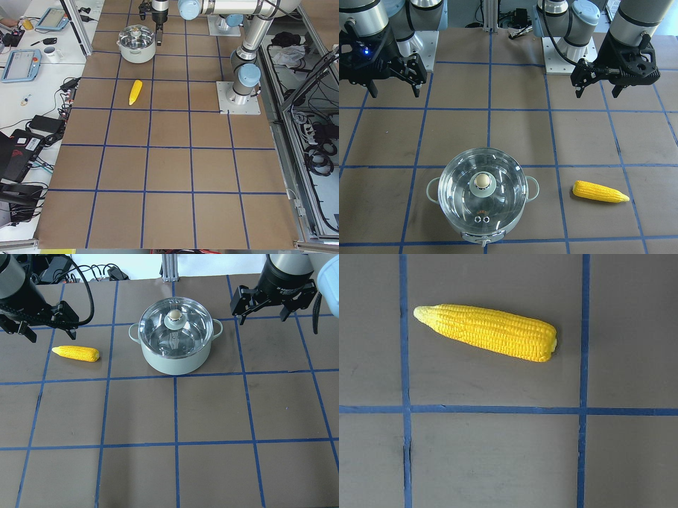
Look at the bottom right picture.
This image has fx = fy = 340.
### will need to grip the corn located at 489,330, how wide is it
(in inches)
1.9 inches or so.

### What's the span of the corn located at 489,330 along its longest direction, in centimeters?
Probably 18.4 centimeters.

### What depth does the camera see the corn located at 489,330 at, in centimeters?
About 41.3 centimeters.

